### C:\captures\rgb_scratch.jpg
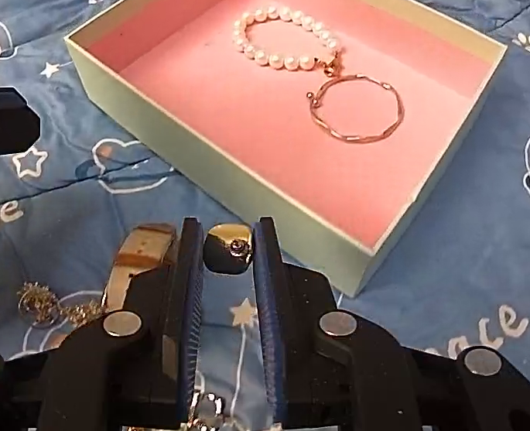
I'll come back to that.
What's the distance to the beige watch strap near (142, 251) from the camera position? Approximately 6.7 inches.
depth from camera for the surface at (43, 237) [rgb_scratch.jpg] Approximately 8.9 inches.
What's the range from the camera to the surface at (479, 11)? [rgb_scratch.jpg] Approximately 11.9 inches.
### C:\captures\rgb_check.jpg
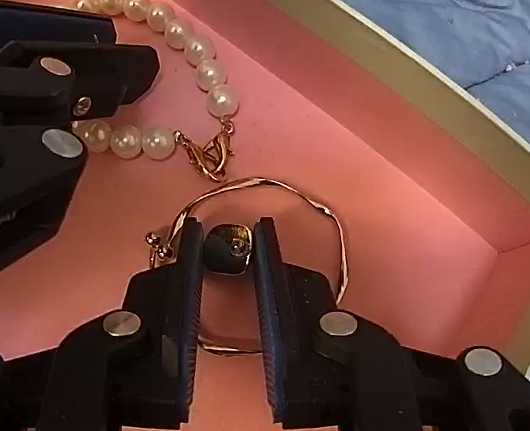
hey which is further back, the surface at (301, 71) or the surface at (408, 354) The surface at (301, 71).
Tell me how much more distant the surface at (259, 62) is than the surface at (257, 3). Approximately 1.0 inches.
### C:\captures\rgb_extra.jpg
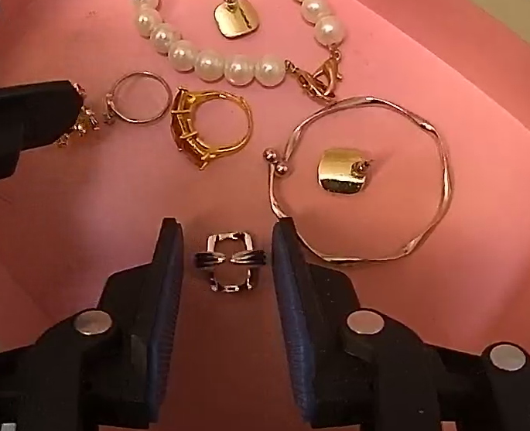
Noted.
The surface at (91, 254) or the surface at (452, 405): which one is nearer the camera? The surface at (452, 405).
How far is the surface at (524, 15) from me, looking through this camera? Approximately 4.0 inches.
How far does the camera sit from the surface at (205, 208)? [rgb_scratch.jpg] Approximately 9.3 inches.
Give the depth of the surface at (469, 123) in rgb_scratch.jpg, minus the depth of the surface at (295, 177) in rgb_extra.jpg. 3.4 inches.
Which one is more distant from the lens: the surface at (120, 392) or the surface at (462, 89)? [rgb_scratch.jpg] The surface at (462, 89).
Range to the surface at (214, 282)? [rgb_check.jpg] Approximately 5.2 inches.
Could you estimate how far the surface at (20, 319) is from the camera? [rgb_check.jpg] Approximately 4.9 inches.
